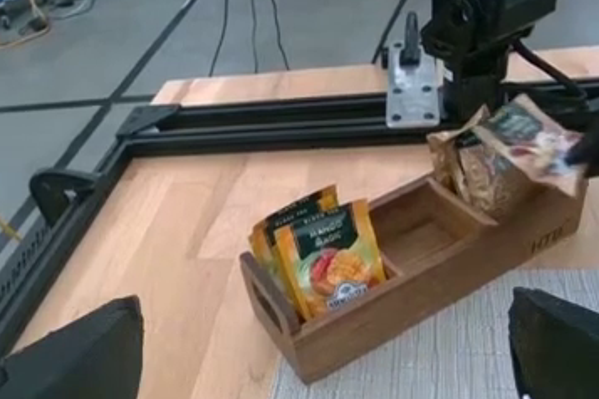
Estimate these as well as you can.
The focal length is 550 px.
(1) how far sideways is the wooden tray at x=328, y=341 from the tool tip
Solution: My estimate is 1 inch right.
(2) Would the hand remain short of the wooden tray at x=328, y=341 following a 20 inches forward move along its axis?
Solution: Nope.
